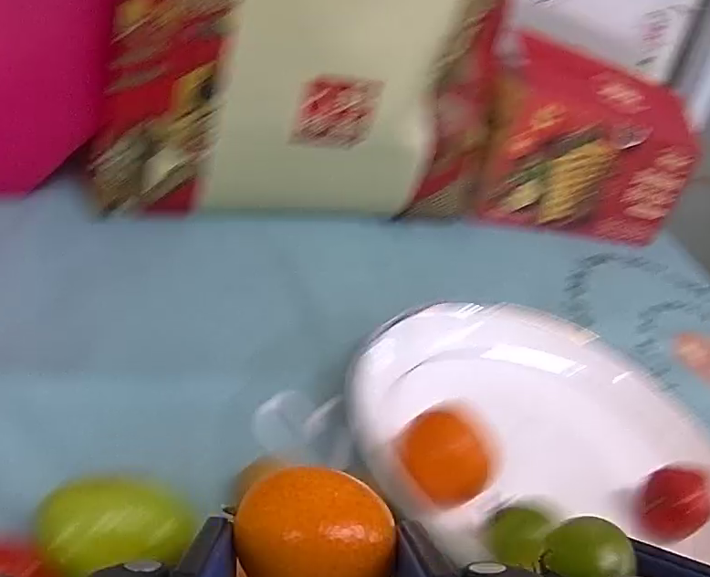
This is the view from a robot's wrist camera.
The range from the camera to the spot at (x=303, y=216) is 0.427 m.
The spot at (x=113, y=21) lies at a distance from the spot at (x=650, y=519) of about 0.359 m.
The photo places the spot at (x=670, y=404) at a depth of 0.337 m.
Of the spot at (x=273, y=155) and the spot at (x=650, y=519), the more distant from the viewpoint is the spot at (x=273, y=155).
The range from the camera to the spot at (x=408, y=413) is 0.295 m.
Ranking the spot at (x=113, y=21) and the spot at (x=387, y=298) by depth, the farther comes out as the spot at (x=387, y=298).
